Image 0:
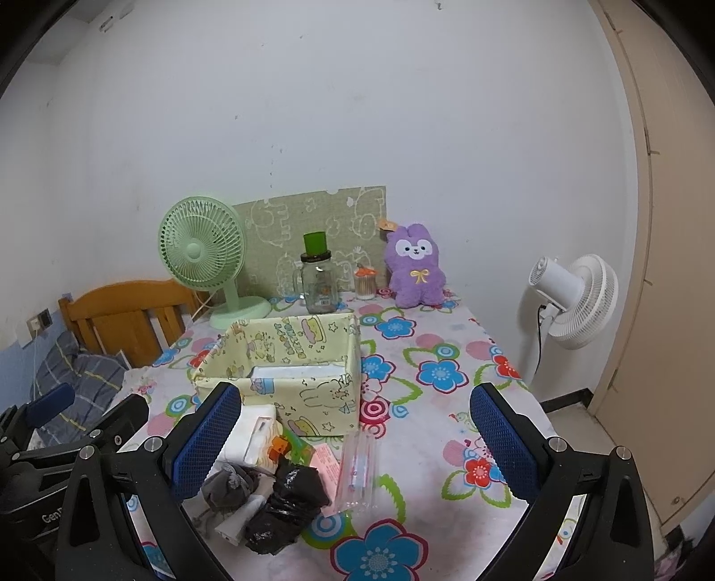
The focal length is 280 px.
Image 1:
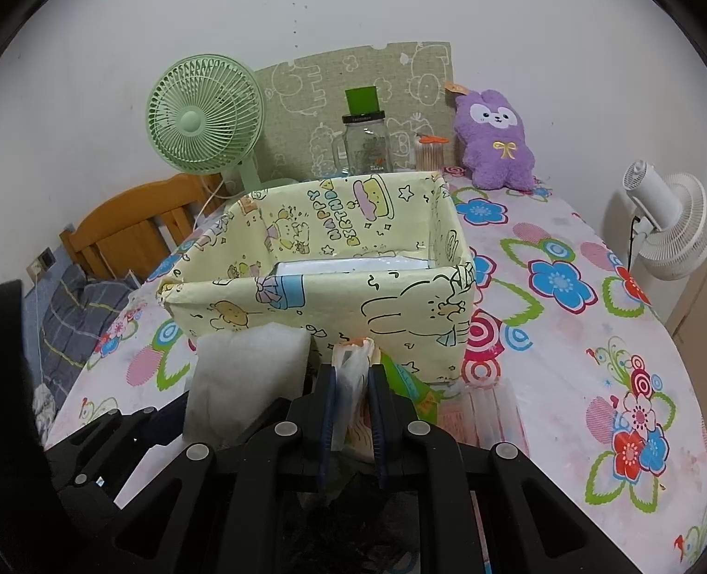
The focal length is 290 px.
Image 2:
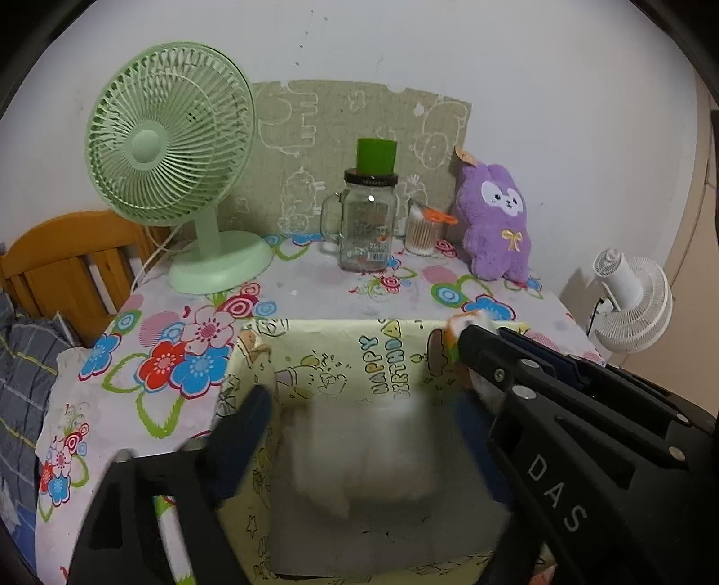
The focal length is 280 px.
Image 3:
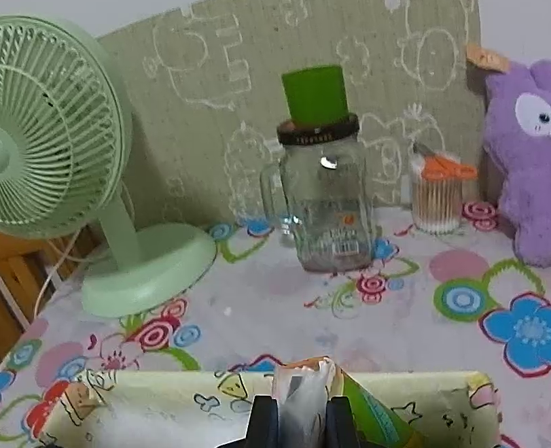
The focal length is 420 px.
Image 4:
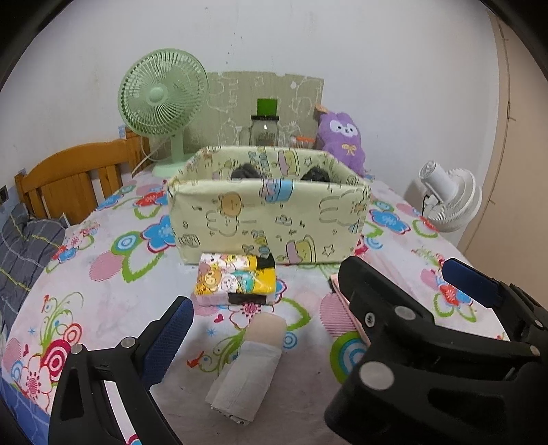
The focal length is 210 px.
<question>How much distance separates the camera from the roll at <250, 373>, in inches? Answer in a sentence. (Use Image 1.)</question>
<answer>Looking through the camera, the roll at <250, 373> is about 5.3 inches away.</answer>
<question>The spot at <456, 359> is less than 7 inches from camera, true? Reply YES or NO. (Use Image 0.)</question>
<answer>NO</answer>
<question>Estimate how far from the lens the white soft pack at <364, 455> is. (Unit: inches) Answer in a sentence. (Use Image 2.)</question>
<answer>The camera's distance to the white soft pack at <364, 455> comes out to 7.3 inches.</answer>
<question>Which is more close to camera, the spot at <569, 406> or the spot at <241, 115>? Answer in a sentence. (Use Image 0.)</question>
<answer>Checking the spot at <569, 406> against the spot at <241, 115>, the one with less depth is the spot at <241, 115>.</answer>
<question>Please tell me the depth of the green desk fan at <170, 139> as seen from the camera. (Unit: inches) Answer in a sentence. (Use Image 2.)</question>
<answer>Looking through the camera, the green desk fan at <170, 139> is about 6.8 inches away.</answer>
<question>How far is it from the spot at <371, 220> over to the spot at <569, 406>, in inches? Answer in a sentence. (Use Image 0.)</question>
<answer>The spot at <569, 406> lies at a distance from the spot at <371, 220> of about 53.5 inches.</answer>
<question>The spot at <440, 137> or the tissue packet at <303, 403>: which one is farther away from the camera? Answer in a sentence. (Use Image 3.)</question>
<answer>For the spot at <440, 137> versus the tissue packet at <303, 403>, the deeper object is the spot at <440, 137>.</answer>
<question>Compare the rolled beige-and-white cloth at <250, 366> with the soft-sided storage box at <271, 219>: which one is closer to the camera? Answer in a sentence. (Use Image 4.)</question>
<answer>Measured from the camera, the closer of the rolled beige-and-white cloth at <250, 366> and the soft-sided storage box at <271, 219> is the rolled beige-and-white cloth.</answer>
